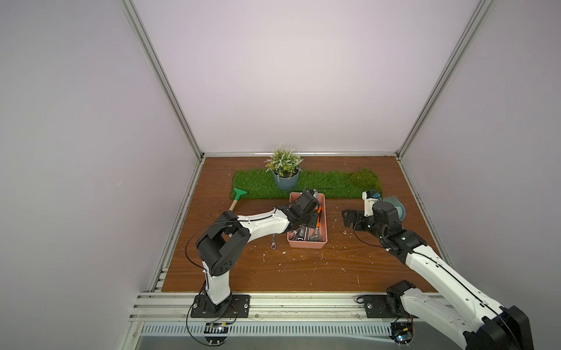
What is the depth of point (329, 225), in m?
0.951
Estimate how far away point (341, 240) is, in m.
0.914
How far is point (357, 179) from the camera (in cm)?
104.9
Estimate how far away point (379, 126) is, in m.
1.113
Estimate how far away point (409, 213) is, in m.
0.972
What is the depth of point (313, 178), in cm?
110.4
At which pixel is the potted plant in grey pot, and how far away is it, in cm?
(284, 162), 94.7 cm
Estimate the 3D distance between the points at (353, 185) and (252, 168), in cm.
53.9
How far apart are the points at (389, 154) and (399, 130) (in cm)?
18.2
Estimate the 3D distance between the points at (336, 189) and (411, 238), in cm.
50.1
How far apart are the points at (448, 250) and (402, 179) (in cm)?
37.7
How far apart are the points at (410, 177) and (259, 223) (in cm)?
99.2
